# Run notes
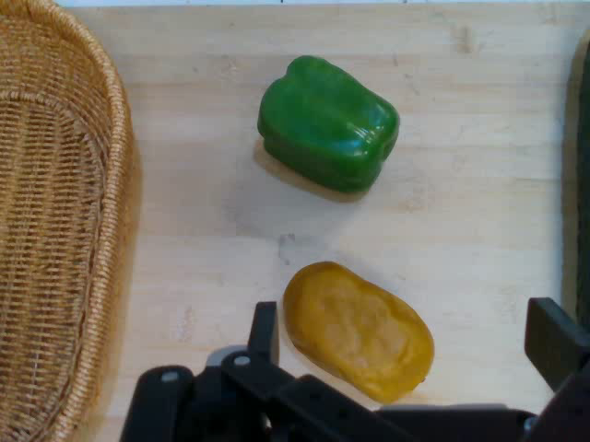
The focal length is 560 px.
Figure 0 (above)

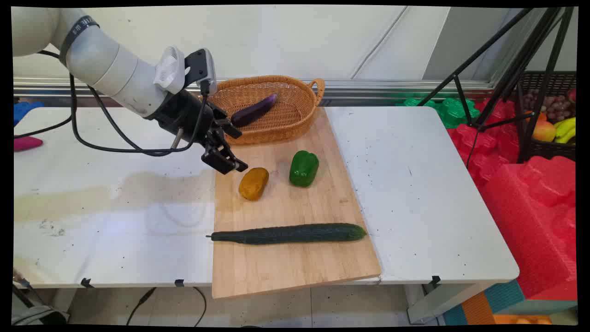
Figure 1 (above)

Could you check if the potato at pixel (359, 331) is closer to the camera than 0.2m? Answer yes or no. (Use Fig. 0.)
no

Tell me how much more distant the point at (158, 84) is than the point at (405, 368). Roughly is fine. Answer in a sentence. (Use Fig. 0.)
The distance from the camera to the point at (158, 84) minus the distance to the point at (405, 368) comes out to 0.13m.

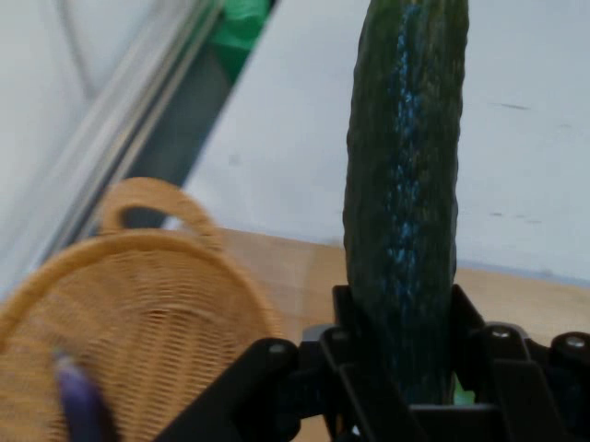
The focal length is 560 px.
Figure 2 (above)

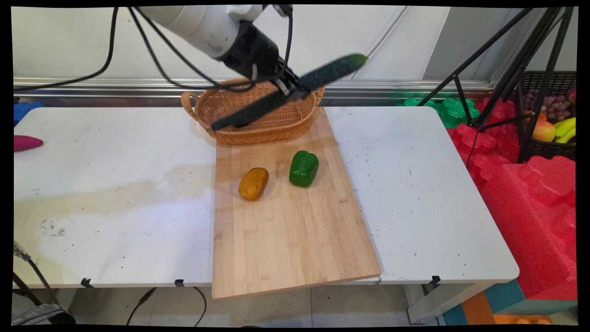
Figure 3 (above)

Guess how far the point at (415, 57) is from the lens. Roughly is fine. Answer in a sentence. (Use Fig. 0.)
The distance from the camera to the point at (415, 57) comes out to 0.42m.

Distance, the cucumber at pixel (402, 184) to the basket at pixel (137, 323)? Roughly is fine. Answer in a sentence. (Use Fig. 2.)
The distance from the cucumber at pixel (402, 184) to the basket at pixel (137, 323) is 0.41m.

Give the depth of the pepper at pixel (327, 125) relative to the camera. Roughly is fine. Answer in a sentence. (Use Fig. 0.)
Looking through the camera, the pepper at pixel (327, 125) is about 0.34m away.

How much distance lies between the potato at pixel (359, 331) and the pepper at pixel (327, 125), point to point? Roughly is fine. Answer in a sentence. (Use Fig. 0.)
The estimated distance from the pepper at pixel (327, 125) to the potato at pixel (359, 331) is 0.12m.

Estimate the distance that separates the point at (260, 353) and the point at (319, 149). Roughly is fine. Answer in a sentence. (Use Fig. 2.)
The direct distance between the point at (260, 353) and the point at (319, 149) works out to 0.46m.

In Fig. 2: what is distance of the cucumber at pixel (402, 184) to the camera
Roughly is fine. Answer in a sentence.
The camera is separated from the cucumber at pixel (402, 184) by 0.15m.

